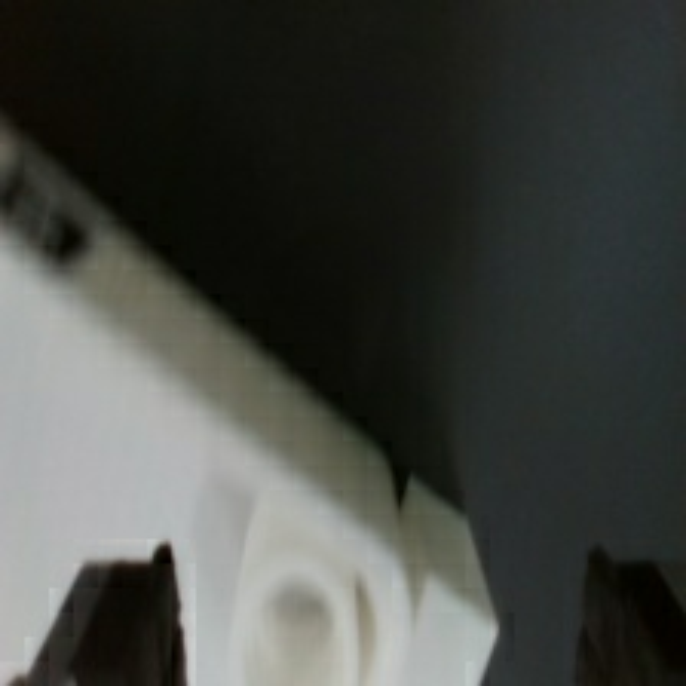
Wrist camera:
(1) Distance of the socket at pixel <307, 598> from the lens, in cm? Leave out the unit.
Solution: 13.7
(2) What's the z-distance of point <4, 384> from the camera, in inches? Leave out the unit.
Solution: 5.6
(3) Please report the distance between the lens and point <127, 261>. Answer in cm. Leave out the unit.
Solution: 13.4
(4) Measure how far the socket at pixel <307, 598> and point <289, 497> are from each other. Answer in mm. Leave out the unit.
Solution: 20
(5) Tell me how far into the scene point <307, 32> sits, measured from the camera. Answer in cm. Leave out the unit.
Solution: 12.9
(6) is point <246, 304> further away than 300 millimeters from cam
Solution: No.
